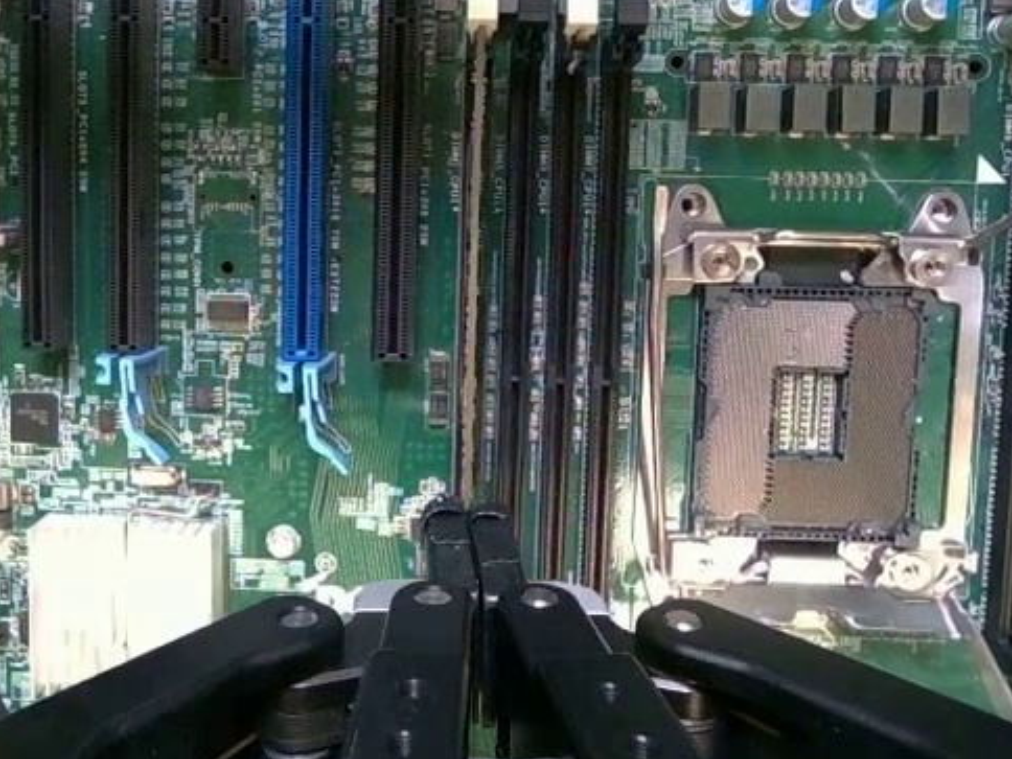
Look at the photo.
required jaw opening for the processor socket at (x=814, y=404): 7.7 cm
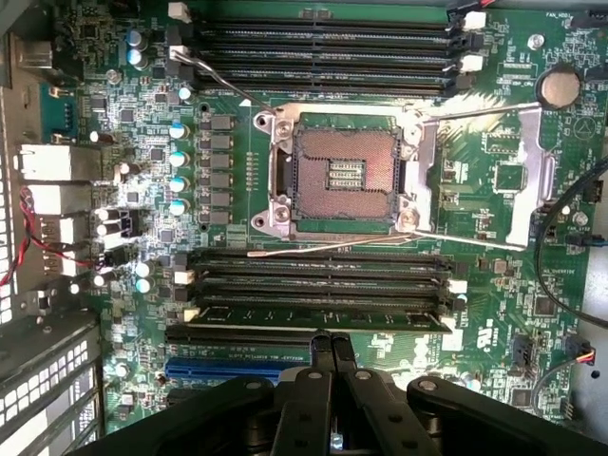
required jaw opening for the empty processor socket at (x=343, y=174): 5.6 cm
